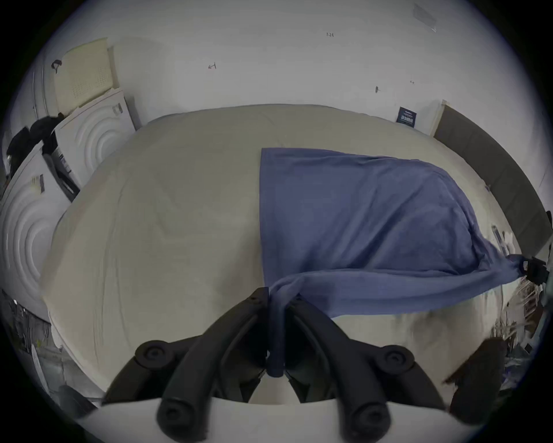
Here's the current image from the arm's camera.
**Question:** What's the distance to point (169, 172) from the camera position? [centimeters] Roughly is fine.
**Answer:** About 32 centimeters.

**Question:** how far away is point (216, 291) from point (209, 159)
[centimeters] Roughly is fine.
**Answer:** About 29 centimeters.

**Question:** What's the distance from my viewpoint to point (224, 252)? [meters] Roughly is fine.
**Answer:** About 0.21 meters.

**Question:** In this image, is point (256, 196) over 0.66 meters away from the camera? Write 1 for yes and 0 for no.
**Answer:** 0

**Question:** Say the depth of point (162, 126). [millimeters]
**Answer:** About 595 millimeters.

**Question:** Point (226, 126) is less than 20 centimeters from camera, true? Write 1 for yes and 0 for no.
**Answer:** 0

